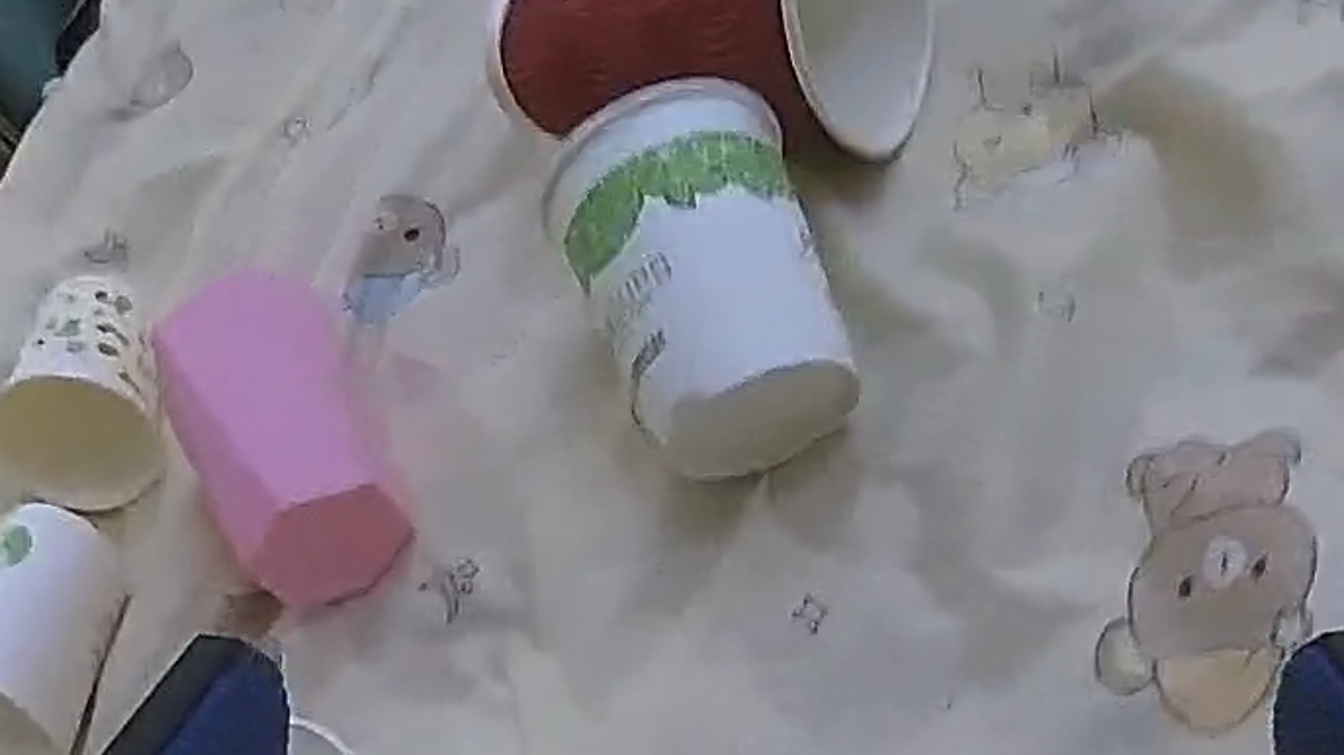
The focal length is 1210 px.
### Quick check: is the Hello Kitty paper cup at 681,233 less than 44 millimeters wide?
No.

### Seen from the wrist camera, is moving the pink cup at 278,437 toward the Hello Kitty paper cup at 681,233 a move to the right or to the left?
right

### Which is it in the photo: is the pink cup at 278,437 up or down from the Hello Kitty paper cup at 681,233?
down

